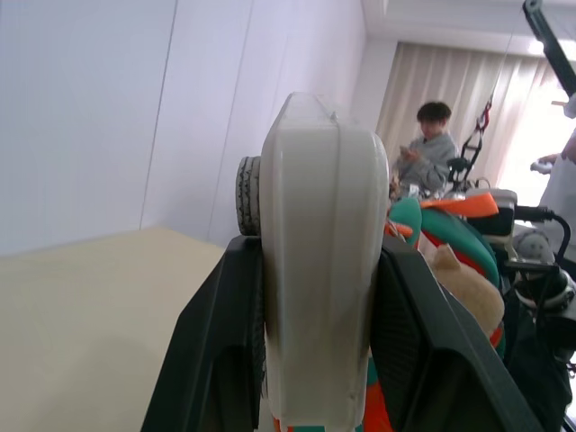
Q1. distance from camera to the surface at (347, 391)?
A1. It's 3.5 inches away.

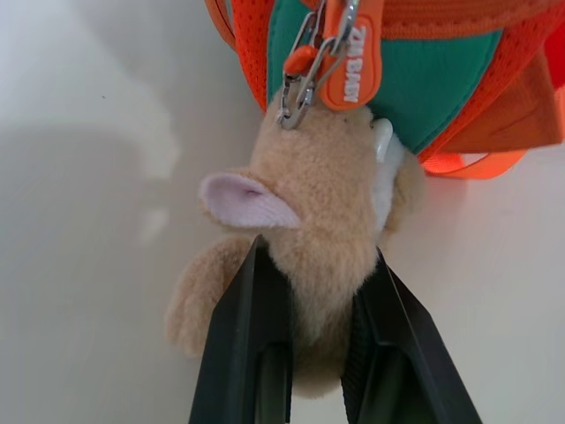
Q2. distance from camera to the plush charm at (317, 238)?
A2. It's 2.7 inches away.

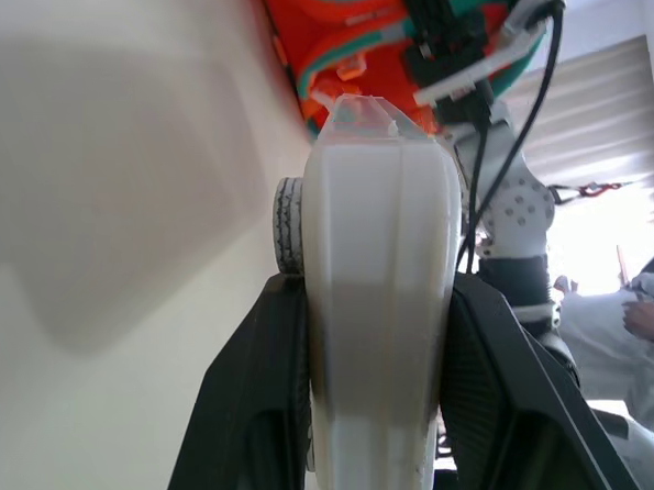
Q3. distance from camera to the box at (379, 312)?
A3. It's 2.9 inches away.

